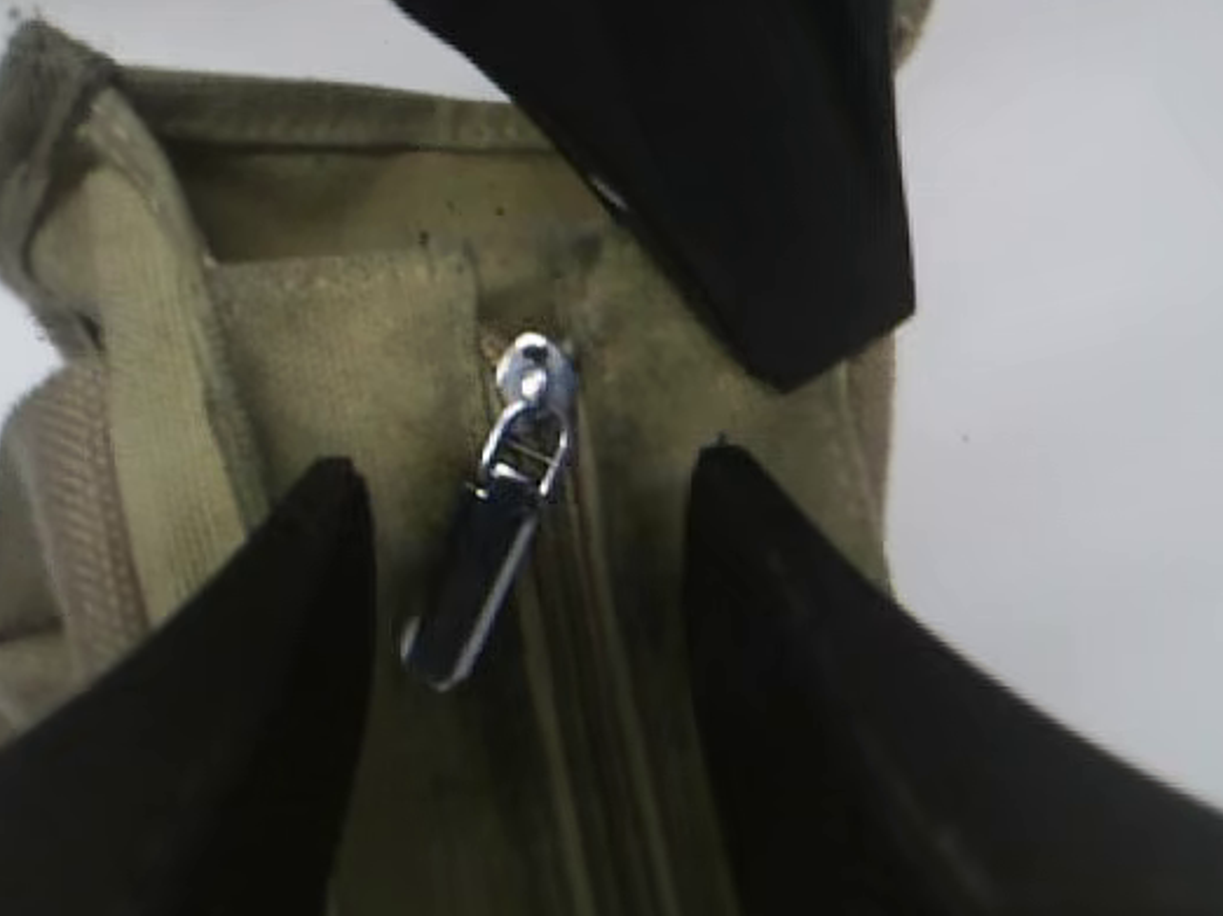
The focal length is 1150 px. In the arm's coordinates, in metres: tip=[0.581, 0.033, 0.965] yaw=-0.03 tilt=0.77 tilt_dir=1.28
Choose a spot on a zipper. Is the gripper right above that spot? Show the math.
Zipper: pixel (575, 774)
Going straight down, the gripper lands at: (535, 552)
Offset right in the image ≈ 0.007 m
Offset up in the image ≈ -0.023 m
Image right, in the arm's axes = (cos(yaw), sin(yaw)) = (cos(-0.03), sin(-0.03)) = (1.000, -0.030)
Image up, in the arm's axes = (-sin(yaw), cos(yaw)) = (0.030, 1.000)
Move = offset right * image right + offset up * image up = 0.007 * (1.000, -0.030) + (-0.023) * (0.030, 1.000) = (0.006, -0.023) m
New position = tip + move = (0.581, 0.033) + (0.006, -0.023) = (0.587, 0.010) m
Length of the move = sqrt(0.006^2 + (-0.023)^2) = 0.024 m
Lined up (within 0.02 m)? 0.024 >= 0.02, so no
